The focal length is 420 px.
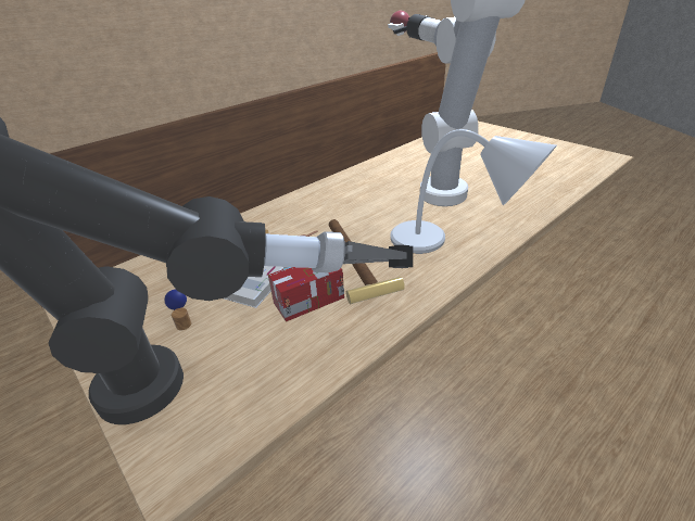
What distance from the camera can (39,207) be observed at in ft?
1.420

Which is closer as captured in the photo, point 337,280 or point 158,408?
point 158,408

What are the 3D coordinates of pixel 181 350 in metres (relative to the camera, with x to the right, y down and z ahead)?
(-0.284, 0.154, 0.716)

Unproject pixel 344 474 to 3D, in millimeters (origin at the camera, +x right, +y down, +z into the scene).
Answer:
(-8, 645, 1258)

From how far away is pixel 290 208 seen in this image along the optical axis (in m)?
1.106

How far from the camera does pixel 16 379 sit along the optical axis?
1.618 meters

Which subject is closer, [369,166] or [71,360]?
[71,360]

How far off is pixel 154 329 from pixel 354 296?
369 mm

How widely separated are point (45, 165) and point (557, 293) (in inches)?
75.60

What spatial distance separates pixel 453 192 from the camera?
106.1 centimetres

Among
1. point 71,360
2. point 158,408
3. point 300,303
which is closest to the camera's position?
point 71,360

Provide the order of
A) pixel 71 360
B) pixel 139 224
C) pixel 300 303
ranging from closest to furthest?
pixel 139 224, pixel 71 360, pixel 300 303

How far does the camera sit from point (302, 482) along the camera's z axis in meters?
1.246

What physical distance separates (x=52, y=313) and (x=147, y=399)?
0.176 metres

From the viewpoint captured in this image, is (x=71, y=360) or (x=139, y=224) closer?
(x=139, y=224)

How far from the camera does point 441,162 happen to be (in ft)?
3.393

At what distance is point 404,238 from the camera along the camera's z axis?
933 millimetres

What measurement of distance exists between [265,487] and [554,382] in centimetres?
103.8

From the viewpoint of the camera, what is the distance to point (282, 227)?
40.59 inches

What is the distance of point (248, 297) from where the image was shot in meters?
0.787

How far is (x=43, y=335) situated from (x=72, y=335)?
1.645 meters

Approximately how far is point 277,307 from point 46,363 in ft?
4.722

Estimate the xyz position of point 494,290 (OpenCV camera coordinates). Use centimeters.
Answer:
(67.1, 13.6, 190.6)
